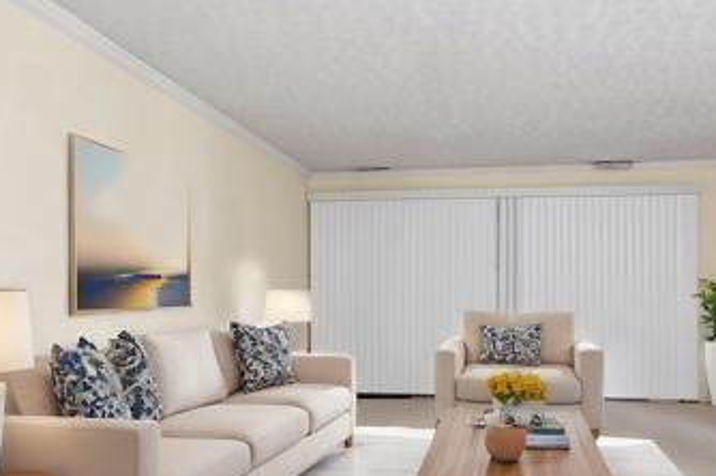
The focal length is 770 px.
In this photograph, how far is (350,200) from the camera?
27.5ft

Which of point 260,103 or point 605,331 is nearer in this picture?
point 260,103

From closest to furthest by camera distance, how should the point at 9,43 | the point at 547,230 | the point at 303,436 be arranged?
the point at 9,43 < the point at 303,436 < the point at 547,230

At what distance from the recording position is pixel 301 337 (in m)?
7.89

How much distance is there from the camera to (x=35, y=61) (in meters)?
3.75

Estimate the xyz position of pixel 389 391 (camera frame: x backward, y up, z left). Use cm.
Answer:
(-820, -161, -34)

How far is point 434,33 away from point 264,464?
2335 mm

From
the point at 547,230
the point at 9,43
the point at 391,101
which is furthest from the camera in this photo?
the point at 547,230

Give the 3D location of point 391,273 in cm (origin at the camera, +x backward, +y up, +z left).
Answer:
(-830, -38, -37)

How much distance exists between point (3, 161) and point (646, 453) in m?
4.32

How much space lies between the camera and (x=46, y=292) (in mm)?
3874

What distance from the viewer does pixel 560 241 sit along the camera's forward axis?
7847 mm

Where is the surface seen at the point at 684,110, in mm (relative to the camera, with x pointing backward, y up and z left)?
(-5513, 949, -2436)

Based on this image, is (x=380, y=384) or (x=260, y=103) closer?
(x=260, y=103)

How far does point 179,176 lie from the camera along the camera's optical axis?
17.3 ft

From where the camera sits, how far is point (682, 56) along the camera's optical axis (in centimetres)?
423

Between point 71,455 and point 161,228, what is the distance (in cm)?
226

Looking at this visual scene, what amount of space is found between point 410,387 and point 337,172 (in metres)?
2.43

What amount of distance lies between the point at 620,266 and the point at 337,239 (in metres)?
3.00

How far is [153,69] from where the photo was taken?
4.75 m

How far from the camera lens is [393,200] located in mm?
8302

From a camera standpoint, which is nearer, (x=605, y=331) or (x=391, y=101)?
(x=391, y=101)

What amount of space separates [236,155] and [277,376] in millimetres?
1996
